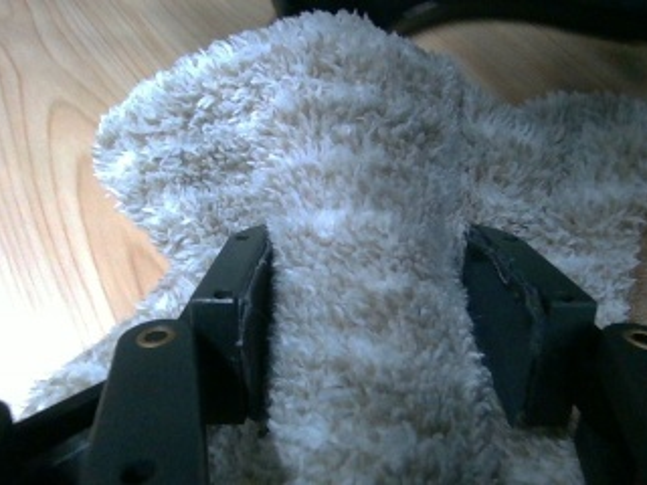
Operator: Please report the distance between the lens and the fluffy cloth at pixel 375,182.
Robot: 105 mm
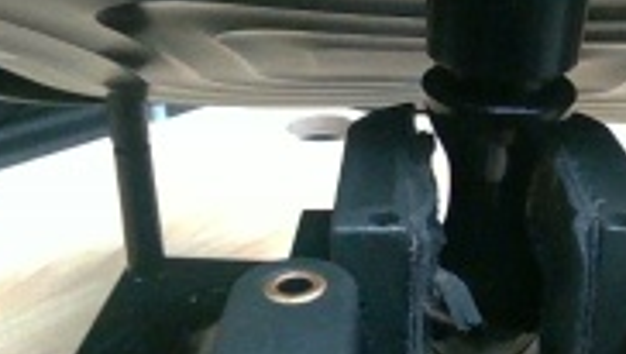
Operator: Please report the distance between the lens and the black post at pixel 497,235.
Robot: 98 mm
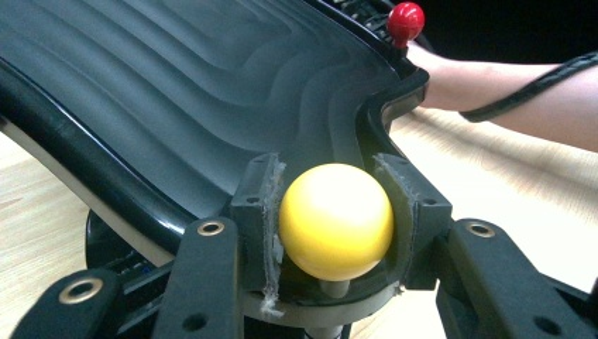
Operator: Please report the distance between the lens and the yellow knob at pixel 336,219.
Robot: 81 mm
